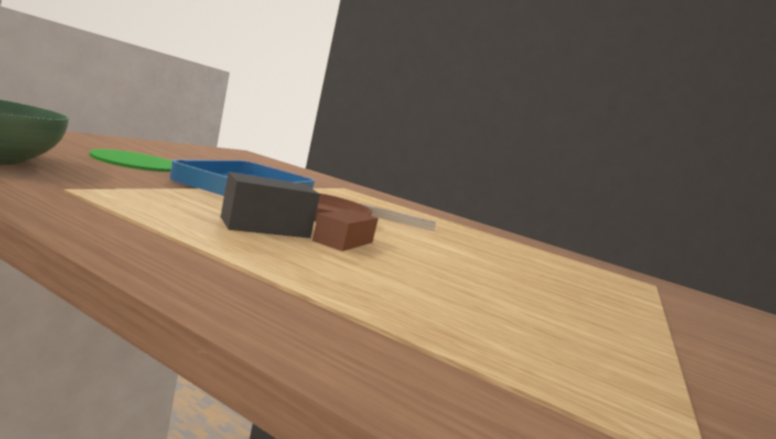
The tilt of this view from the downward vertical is 80°.
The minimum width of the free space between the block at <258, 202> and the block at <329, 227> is 0.004 m.
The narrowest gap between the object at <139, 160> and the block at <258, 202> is 0.185 m.
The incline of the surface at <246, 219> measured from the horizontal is 90°.
